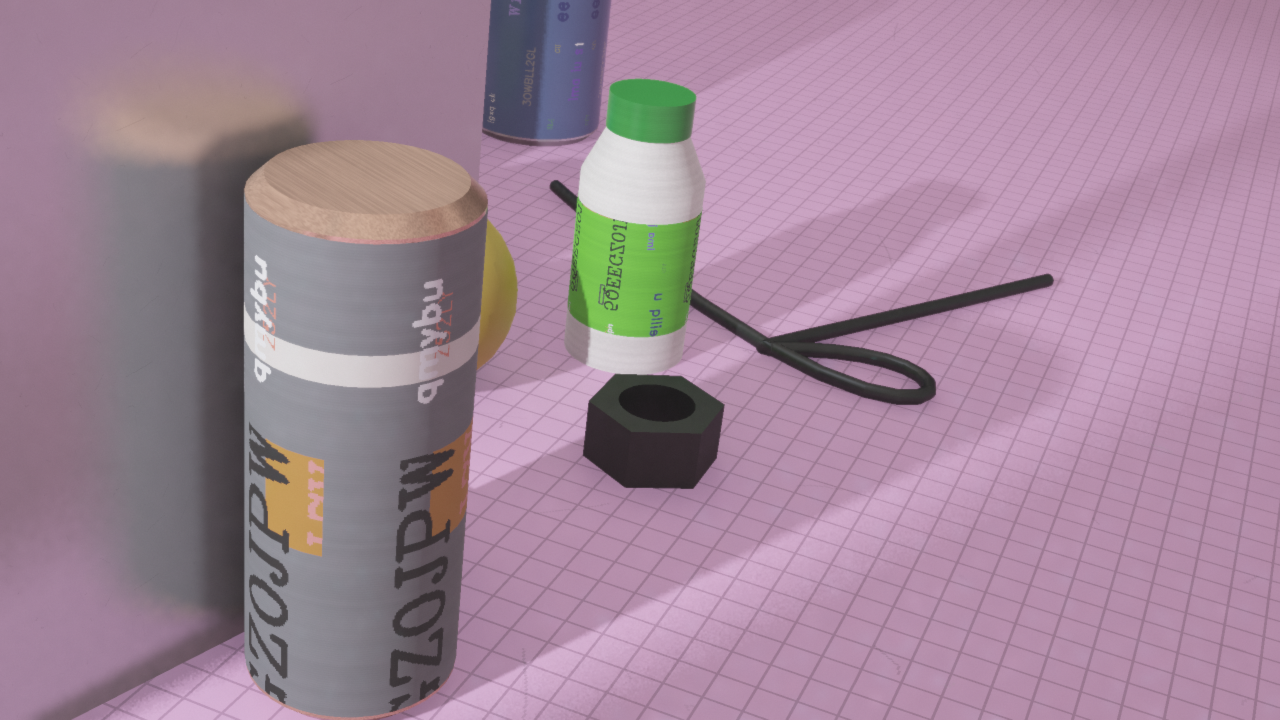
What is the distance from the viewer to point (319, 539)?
36.8 cm

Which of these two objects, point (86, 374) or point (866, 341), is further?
point (866, 341)

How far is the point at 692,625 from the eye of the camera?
0.447 meters

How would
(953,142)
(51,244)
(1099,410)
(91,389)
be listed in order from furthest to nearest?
(953,142) → (1099,410) → (91,389) → (51,244)

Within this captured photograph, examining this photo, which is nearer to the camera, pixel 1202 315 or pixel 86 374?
pixel 86 374

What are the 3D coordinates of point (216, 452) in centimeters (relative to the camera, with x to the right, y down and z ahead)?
(-10.2, 2.2, 39.2)

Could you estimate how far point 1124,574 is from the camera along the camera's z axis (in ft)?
1.624

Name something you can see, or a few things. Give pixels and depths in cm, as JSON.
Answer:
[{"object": "can", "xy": [358, 422], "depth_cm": 35.4}]

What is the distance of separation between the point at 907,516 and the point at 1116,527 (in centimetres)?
6.9

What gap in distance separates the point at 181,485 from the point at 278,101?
0.095 meters

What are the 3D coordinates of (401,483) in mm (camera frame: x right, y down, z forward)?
(-54, 28, 364)

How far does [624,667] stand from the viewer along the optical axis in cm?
42.7

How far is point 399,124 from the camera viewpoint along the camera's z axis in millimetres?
400

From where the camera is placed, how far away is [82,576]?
1.222 feet

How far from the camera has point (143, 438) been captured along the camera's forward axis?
37.2cm

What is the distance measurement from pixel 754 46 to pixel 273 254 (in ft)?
2.231

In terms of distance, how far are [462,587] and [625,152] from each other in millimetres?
171

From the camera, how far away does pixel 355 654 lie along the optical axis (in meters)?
0.382
